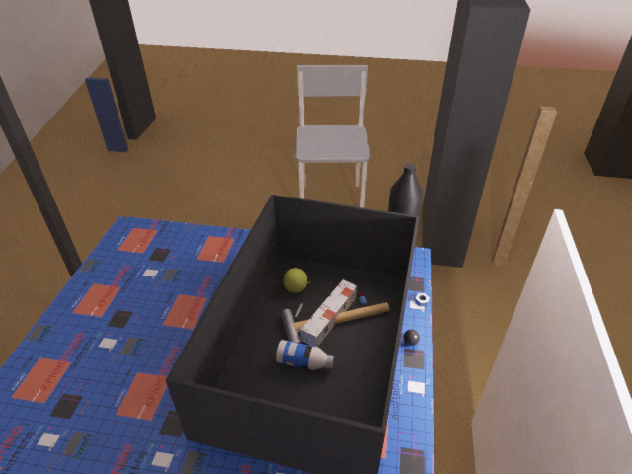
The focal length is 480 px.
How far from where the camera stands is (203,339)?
39.34 inches

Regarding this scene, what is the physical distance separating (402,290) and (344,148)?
5.579 ft

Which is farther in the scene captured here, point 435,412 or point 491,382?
point 435,412

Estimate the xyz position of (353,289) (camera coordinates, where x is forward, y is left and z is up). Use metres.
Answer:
(1.278, -0.098, -0.140)

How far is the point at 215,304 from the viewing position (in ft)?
3.39

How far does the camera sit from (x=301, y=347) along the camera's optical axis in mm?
1128

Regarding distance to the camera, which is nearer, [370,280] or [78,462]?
[78,462]

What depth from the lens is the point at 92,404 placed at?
107.9 cm

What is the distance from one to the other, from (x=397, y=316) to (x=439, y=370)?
1121mm

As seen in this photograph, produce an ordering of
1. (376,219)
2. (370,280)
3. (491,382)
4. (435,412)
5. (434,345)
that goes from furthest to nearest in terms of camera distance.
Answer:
(434,345) → (435,412) → (491,382) → (370,280) → (376,219)

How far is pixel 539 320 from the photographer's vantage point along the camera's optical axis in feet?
4.44

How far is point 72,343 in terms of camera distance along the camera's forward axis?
1208mm

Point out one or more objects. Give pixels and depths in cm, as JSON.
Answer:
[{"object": "bottle", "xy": [303, 355], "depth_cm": 111.3}, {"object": "hammer", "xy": [341, 318], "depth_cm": 123.4}]

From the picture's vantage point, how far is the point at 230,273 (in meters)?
1.09

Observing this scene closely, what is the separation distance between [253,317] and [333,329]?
212mm

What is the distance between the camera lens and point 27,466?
3.196 ft

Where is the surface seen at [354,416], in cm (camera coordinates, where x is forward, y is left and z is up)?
(105.2, -8.3, -39.0)

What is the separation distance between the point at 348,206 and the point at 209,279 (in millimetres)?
448
